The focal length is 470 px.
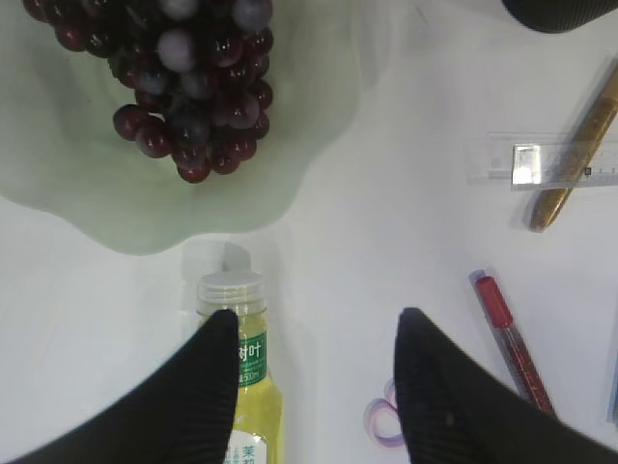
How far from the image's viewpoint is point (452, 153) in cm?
31.7

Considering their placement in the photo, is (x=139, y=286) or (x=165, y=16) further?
(x=139, y=286)

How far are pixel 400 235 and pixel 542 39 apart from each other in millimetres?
159

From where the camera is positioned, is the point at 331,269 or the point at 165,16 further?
the point at 331,269

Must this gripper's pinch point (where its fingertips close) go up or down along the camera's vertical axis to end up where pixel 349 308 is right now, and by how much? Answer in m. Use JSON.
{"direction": "down", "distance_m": 0.030}

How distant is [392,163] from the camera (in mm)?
314

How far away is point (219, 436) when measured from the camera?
0.100 meters

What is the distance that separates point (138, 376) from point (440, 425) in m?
0.269

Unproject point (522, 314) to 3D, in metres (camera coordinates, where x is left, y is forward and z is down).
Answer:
(-0.147, 0.329, 0.068)

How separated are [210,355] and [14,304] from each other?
0.264 metres

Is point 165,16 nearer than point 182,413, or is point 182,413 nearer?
point 182,413

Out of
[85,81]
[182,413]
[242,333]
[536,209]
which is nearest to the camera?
[182,413]

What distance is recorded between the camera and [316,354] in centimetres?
31.9

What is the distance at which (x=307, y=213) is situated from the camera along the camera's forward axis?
1.020 feet

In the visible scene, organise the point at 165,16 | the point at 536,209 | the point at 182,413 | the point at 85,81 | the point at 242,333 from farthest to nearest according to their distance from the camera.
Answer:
the point at 536,209
the point at 85,81
the point at 242,333
the point at 165,16
the point at 182,413

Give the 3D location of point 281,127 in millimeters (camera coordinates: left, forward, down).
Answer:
(18, 305, -57)

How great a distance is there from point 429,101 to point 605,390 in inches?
9.44

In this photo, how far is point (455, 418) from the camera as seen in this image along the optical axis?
76mm

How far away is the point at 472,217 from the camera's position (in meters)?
0.321

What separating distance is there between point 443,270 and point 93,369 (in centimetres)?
23.7

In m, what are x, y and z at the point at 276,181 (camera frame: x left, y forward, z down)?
(0.021, 0.307, -0.023)

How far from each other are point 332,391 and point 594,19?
0.990 ft

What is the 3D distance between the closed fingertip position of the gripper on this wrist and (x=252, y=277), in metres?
0.168

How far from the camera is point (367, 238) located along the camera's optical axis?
0.316 metres

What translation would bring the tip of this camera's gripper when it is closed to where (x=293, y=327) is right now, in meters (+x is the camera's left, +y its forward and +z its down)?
(0.013, 0.195, 0.042)

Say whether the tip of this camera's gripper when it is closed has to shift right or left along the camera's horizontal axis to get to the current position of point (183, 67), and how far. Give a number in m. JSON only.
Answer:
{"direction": "left", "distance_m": 0.058}

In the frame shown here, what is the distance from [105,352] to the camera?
1.003 ft
